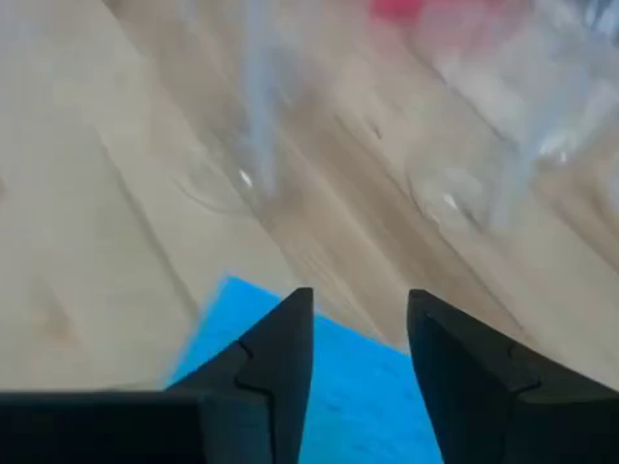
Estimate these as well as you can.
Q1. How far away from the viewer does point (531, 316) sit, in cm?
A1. ~21.8 centimeters.

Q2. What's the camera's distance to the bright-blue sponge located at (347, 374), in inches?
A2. ~7.2 inches.

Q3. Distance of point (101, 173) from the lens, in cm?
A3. ~21.2 centimeters.

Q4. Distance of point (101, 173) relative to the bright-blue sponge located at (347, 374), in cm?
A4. ~15.4 centimeters.

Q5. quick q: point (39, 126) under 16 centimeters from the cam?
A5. No.

